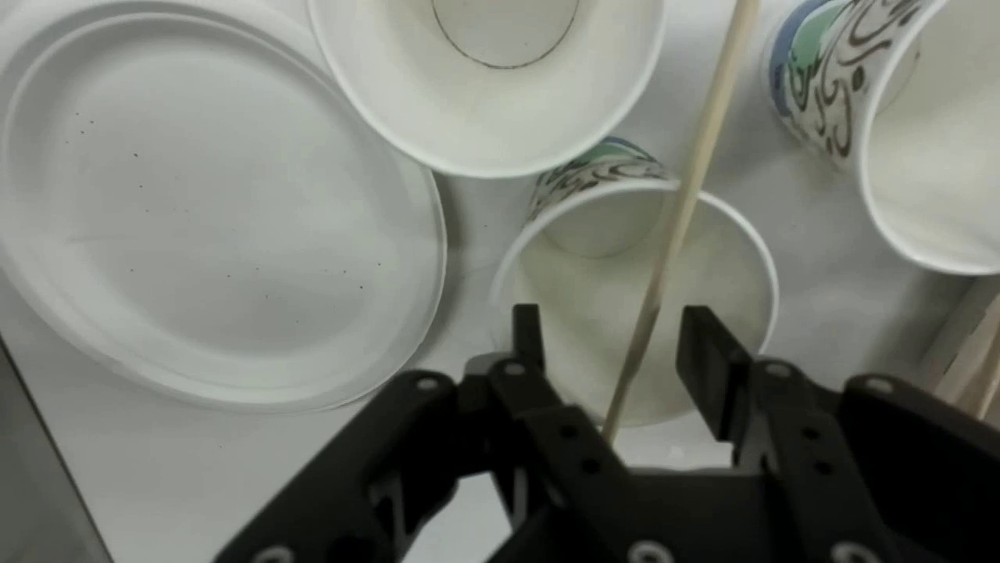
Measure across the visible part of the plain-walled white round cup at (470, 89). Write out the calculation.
Real size ≈ 7.7 cm
Endpoints: (344, 89), (644, 89)
Apparent size = 644 - 344 = 300 px
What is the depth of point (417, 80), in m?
0.18
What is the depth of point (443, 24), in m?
0.24
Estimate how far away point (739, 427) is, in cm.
12.8
